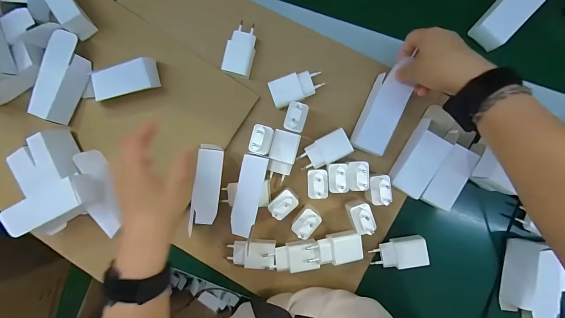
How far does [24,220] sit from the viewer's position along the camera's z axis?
15.52 inches

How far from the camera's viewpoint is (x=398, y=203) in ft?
1.362

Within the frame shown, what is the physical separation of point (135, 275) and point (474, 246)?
1.565 feet

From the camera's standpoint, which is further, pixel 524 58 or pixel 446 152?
pixel 524 58

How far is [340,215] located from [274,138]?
0.502 feet

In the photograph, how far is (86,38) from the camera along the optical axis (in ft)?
1.418

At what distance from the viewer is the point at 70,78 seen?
42.0 cm

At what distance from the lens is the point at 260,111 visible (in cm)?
43.2

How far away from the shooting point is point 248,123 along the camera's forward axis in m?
0.430

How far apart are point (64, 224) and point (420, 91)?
1.758ft

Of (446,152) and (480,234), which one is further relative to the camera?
(480,234)

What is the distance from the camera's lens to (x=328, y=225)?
0.423 meters

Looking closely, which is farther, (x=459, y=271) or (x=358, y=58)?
(x=459, y=271)

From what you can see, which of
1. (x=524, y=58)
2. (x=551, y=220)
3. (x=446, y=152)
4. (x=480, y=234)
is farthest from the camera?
(x=524, y=58)

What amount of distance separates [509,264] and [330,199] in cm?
26.8

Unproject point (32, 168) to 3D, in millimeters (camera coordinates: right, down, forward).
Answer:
(-359, 13, 400)

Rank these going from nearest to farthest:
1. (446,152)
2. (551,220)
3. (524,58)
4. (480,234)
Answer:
(551,220) < (446,152) < (480,234) < (524,58)

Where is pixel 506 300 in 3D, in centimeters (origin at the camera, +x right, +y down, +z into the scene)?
(32.4, 20.5, 40.2)

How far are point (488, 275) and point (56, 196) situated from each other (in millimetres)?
643

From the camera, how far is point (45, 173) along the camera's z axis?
39.6 centimetres

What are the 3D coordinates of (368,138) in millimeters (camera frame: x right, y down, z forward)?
(120, -29, 390)

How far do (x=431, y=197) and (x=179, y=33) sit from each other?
644mm

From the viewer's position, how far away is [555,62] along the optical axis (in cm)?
47.0
